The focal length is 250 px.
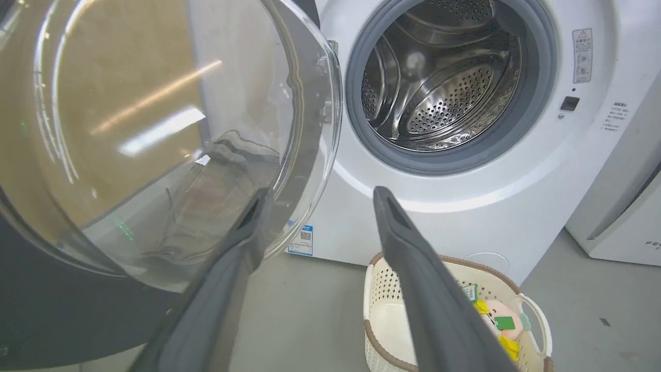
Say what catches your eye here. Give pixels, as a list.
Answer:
- bulging glass bowl [155,128]

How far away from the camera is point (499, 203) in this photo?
491 millimetres

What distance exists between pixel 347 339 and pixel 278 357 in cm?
14.6

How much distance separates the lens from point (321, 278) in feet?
2.170

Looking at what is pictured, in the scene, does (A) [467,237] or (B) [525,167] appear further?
(A) [467,237]

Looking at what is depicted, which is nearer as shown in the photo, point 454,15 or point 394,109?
point 454,15

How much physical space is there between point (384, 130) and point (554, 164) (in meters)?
0.494

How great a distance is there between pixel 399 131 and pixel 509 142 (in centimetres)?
41.6

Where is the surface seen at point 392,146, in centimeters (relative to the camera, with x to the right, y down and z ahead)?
(13.2, -6.6, 50.3)

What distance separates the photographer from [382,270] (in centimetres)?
54.1

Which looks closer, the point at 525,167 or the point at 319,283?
the point at 525,167

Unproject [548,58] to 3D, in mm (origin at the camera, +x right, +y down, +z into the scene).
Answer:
(341, -188, 368)

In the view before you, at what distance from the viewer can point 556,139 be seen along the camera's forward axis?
0.426m

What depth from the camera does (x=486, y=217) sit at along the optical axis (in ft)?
1.683

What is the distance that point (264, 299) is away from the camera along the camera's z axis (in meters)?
0.612

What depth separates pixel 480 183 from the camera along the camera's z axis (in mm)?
497

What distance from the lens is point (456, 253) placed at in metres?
0.576

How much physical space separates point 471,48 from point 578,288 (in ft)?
2.343
